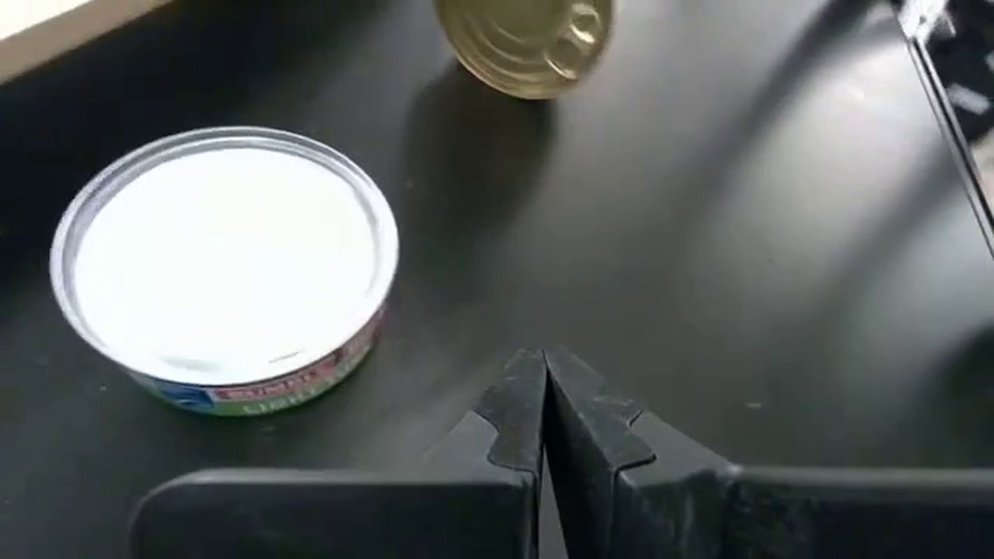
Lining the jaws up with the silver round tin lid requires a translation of 8 cm left and 2 cm up.
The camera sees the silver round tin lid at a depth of 13 cm.
